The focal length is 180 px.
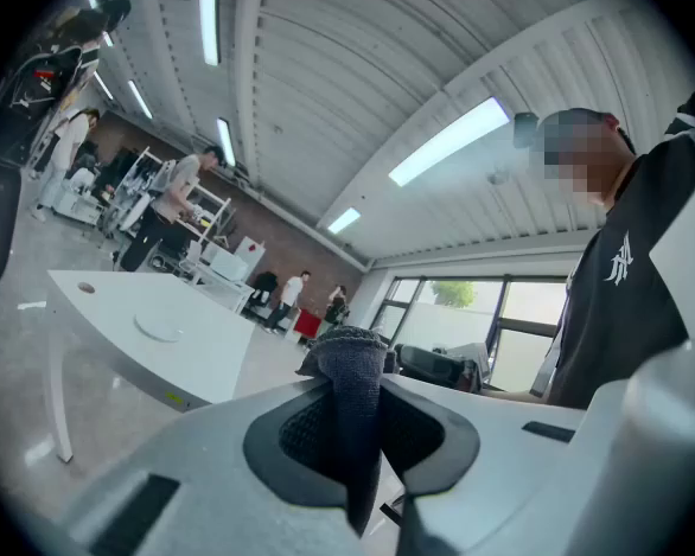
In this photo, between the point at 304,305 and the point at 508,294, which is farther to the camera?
the point at 304,305

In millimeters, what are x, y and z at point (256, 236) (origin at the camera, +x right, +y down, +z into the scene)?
(-2371, -1101, 4384)

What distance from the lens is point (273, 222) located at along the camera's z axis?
4.552 m

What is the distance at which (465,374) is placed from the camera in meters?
0.215

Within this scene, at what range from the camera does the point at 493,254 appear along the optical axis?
84.48 inches

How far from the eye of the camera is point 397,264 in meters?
4.165

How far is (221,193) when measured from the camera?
3.933 meters

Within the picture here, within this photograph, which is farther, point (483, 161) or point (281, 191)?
point (281, 191)

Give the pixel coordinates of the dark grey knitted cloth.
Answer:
(351, 390)

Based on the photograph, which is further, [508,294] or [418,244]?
[418,244]

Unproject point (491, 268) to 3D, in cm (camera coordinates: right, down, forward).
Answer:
(217.7, -16.3, 228.4)

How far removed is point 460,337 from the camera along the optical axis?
2.412 meters

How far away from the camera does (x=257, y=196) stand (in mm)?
4137

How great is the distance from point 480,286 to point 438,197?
1.609 meters

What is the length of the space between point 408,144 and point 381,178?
2.406 ft

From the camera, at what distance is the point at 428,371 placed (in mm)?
209

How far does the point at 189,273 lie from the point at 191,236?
36.00 inches

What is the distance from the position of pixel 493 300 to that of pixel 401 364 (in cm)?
292.3
